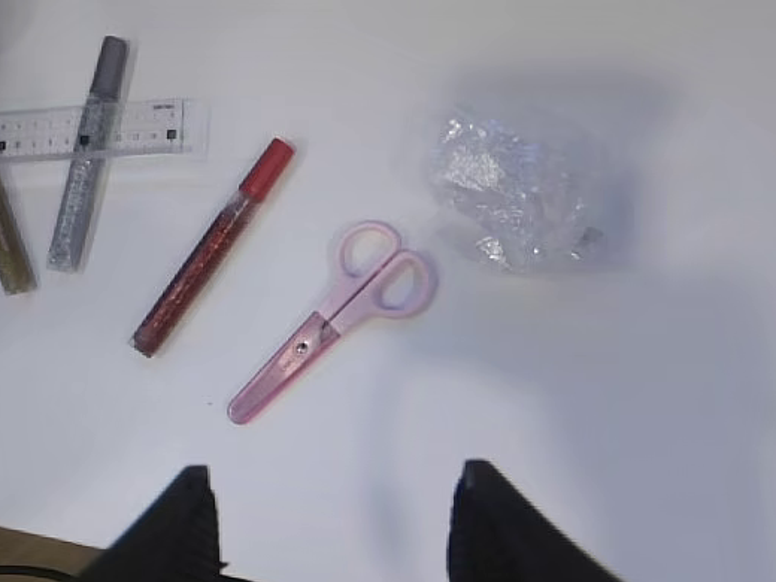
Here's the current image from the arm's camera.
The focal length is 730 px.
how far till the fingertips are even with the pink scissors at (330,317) 23 cm
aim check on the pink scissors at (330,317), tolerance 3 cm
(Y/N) N
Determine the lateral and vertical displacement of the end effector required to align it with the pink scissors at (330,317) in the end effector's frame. right: 1 cm, then down: 7 cm
